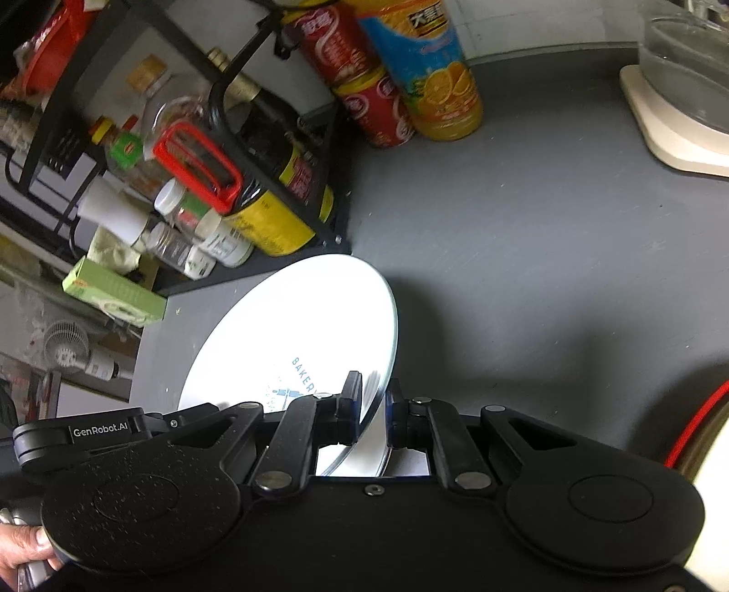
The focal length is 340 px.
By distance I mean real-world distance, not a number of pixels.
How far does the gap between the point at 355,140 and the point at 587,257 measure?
1.028ft

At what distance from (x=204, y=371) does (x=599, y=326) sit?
0.894ft

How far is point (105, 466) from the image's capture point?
47 millimetres

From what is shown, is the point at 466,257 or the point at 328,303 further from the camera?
the point at 466,257

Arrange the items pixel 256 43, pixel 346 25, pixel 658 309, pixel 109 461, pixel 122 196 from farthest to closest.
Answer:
pixel 122 196
pixel 346 25
pixel 256 43
pixel 658 309
pixel 109 461

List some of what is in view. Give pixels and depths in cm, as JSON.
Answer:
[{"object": "tilted plate", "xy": [291, 328], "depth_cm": 19.3}]

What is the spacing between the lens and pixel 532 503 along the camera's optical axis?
0.047m

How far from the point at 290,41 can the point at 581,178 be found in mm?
305

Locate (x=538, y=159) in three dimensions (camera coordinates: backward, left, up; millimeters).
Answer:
(-274, -156, 134)

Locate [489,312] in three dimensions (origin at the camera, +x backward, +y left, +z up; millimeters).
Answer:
(-244, -86, -9)

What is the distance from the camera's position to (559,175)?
0.258m

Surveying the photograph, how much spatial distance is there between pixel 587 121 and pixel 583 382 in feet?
0.859

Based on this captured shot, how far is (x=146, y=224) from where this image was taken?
0.362 metres

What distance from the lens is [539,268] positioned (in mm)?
238

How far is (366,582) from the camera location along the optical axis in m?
0.034

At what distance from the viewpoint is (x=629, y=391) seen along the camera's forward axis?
0.174 m

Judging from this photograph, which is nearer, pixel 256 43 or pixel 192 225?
pixel 256 43

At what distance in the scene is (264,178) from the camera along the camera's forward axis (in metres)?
0.230
